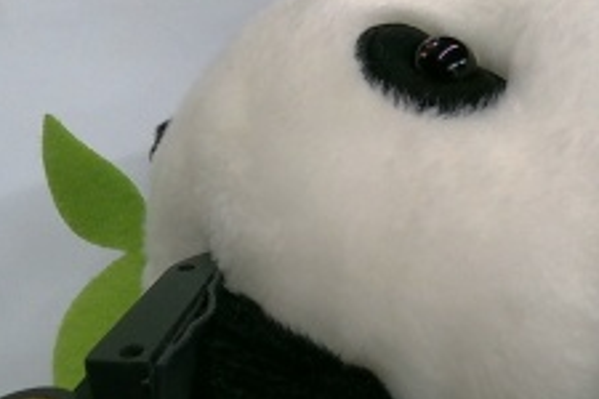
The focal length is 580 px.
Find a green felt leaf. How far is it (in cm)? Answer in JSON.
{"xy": [97, 198], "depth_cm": 18.0}
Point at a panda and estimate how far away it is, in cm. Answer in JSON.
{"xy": [437, 171], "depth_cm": 8.6}
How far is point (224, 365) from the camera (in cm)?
7.8
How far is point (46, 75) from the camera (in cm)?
20.9
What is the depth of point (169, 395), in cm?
6.8
